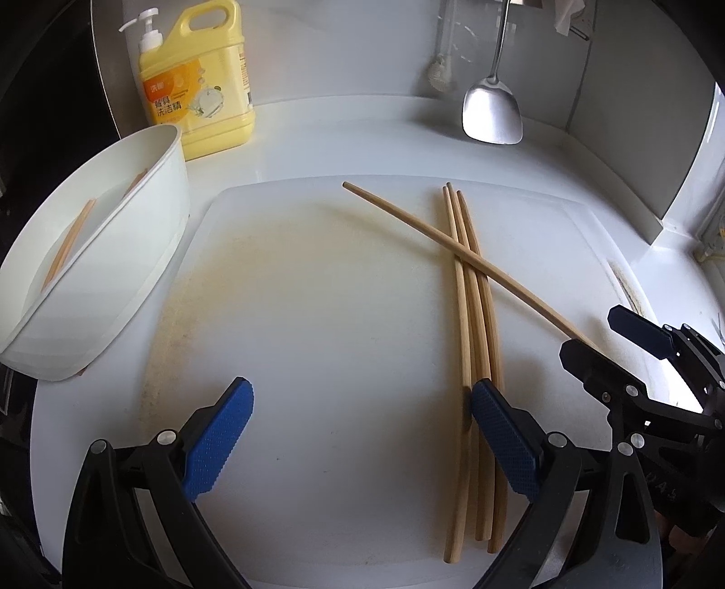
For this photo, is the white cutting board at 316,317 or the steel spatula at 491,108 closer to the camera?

The white cutting board.

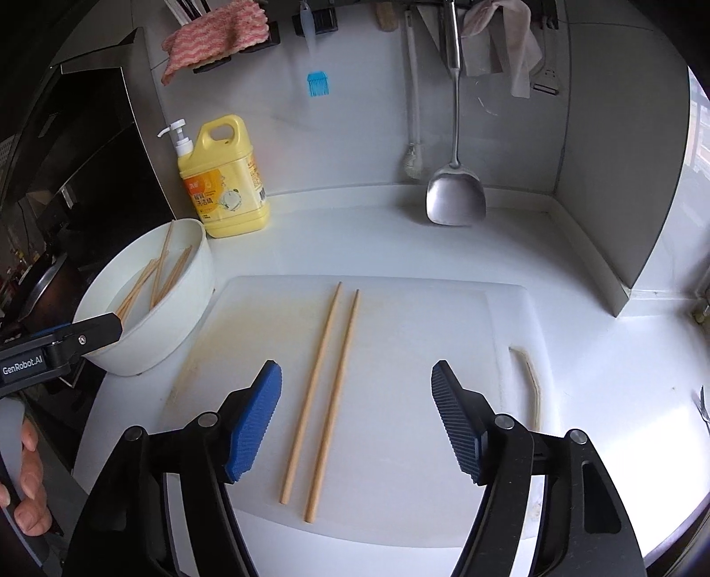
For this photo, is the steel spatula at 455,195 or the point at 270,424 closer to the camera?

The point at 270,424.

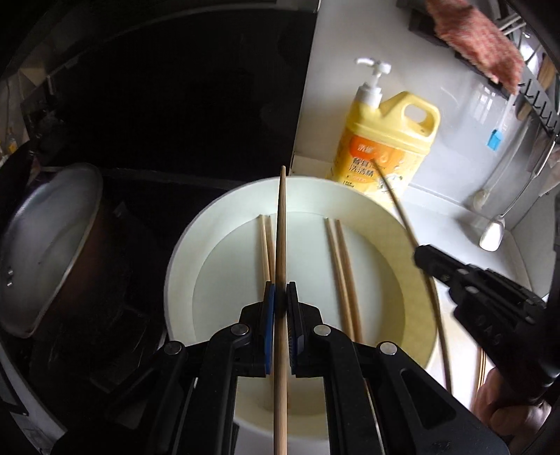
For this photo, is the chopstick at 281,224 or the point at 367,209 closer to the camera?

The chopstick at 281,224.

